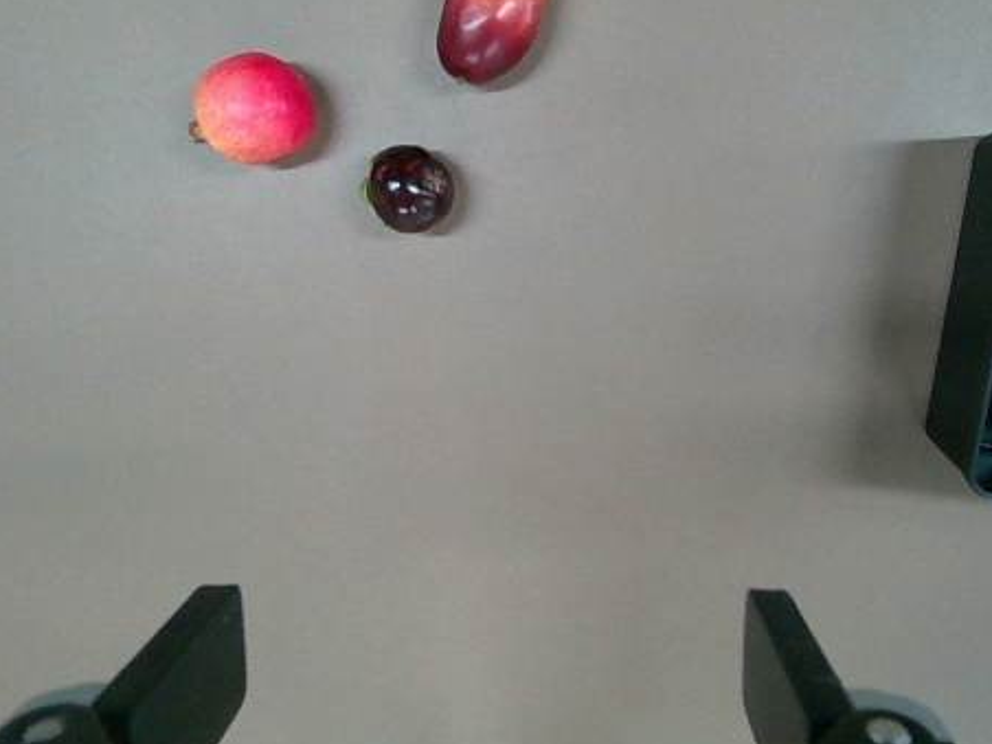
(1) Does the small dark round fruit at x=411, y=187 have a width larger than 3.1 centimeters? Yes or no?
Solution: yes
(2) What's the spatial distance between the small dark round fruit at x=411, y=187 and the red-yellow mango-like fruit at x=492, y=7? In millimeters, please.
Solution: 129 millimeters
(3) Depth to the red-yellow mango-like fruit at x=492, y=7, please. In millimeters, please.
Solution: 551 millimeters
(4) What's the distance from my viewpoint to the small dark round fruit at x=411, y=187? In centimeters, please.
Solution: 57.4 centimeters
